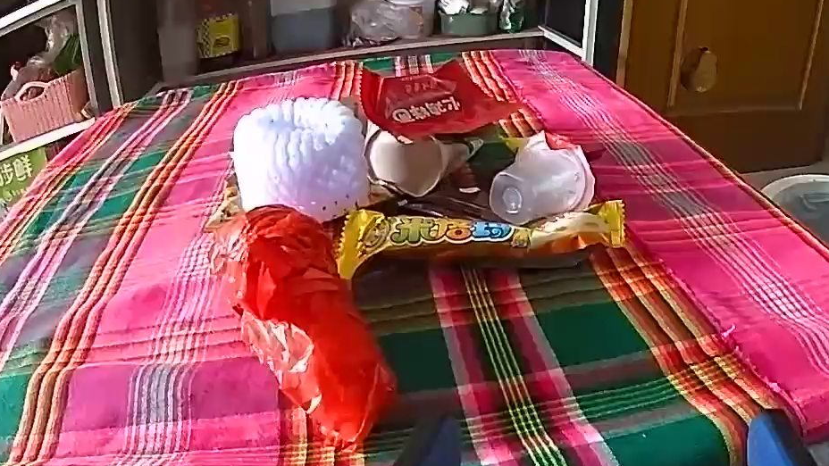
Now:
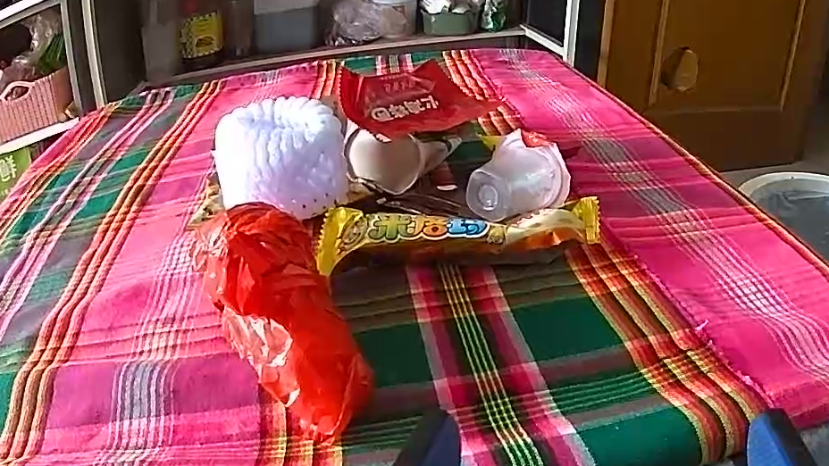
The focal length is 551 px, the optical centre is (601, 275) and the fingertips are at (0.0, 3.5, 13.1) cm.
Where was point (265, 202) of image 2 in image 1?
[285, 204]
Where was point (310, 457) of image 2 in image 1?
[331, 464]
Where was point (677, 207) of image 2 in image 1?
[701, 210]
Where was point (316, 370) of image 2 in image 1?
[338, 377]
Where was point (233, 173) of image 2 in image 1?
[252, 175]
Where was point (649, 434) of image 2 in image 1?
[677, 442]
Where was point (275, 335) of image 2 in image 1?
[296, 340]
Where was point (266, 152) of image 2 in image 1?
[286, 153]
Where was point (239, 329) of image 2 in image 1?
[259, 334]
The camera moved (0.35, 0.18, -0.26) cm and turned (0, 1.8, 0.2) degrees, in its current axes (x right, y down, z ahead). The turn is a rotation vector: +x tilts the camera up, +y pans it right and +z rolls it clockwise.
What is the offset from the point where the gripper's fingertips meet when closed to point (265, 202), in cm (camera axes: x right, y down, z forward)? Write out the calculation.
In image 1: (285, 204)
Lens distortion: too large to triangulate
Estimated depth ≈ 22.2 cm
Right of the camera ≈ -15.7 cm
Down from the camera ≈ -3.5 cm
Offset = (right, down, depth) − fingertips = (-15.7, -3.5, 22.2) − (0.0, 3.5, 13.1) = (-15.7, -7.0, 9.1) cm
Between the fingers? no
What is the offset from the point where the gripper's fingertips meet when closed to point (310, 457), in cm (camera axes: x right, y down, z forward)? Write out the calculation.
In image 1: (331, 464)
Lens distortion: too large to triangulate
Estimated depth ≈ 15.3 cm
Right of the camera ≈ -9.4 cm
Down from the camera ≈ 5.9 cm
Offset = (right, down, depth) − fingertips = (-9.4, 5.9, 15.3) − (0.0, 3.5, 13.1) = (-9.4, 2.4, 2.2) cm
Between the fingers? no
